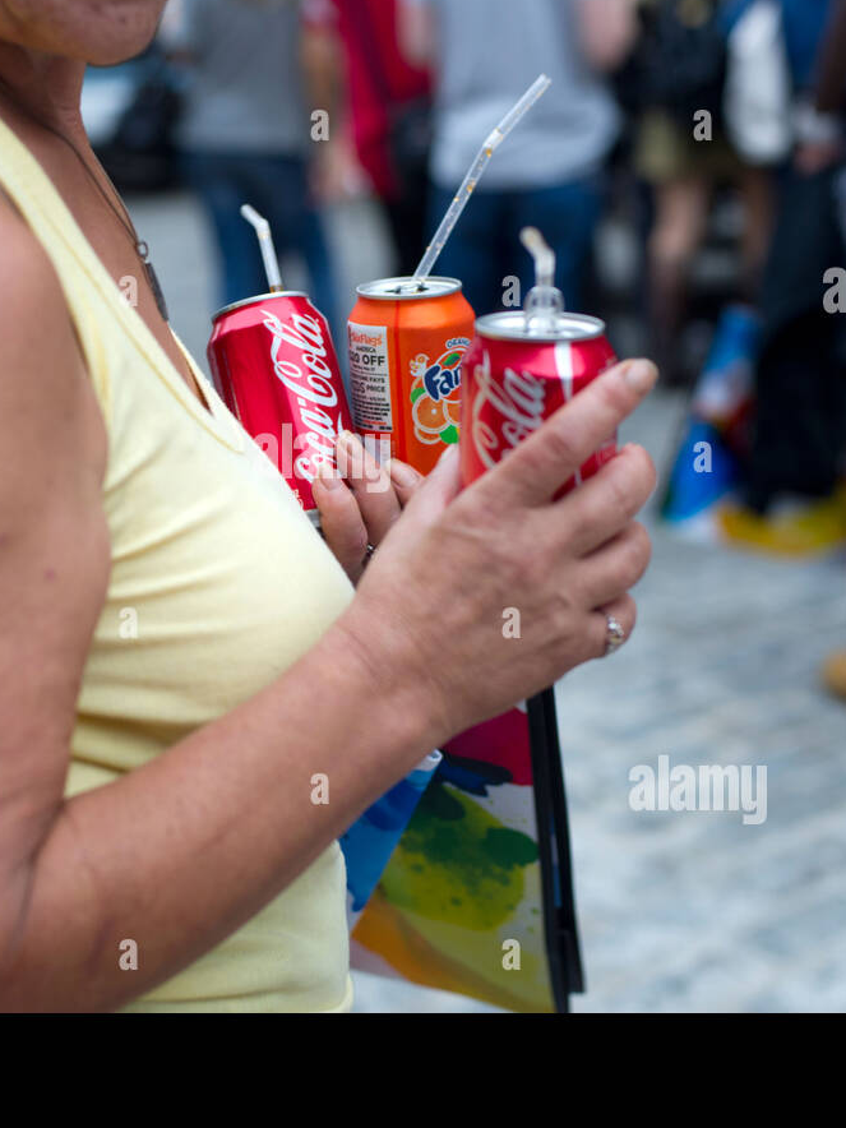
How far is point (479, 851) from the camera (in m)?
1.636
